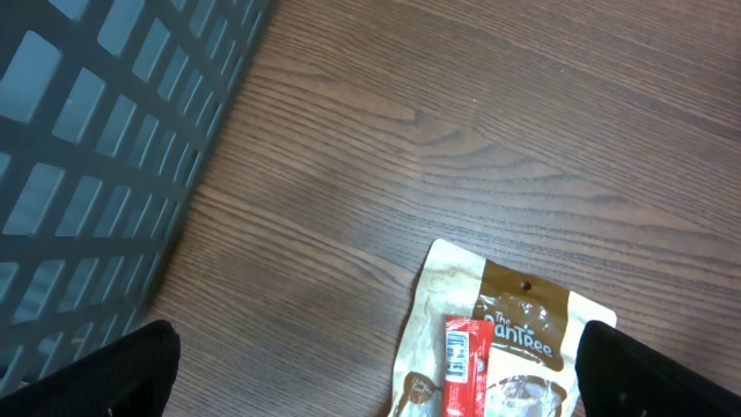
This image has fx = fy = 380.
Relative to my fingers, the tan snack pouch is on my right.
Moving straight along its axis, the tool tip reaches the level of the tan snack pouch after 145 mm.
